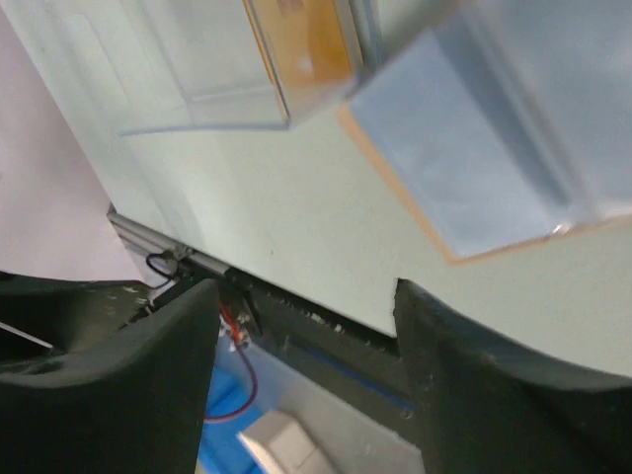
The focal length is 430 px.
I want the one farther from the camera, the spot at column 347, row 78 or the spot at column 282, row 256.
Answer: The spot at column 282, row 256
What distance separates the spot at column 289, row 255 from the camera in millimetres? No need to be exact. Don't use digits.
Answer: Three hundred fifty-five millimetres
The spot at column 330, row 350 is how far from the camera in millimetres? No need to be exact. Don't use digits.
Answer: Three hundred ninety-eight millimetres
How far from the camera would you say the spot at column 195, row 175 is in millimetres? No need to be exact. Don't use digits.
Answer: Three hundred ninety-seven millimetres
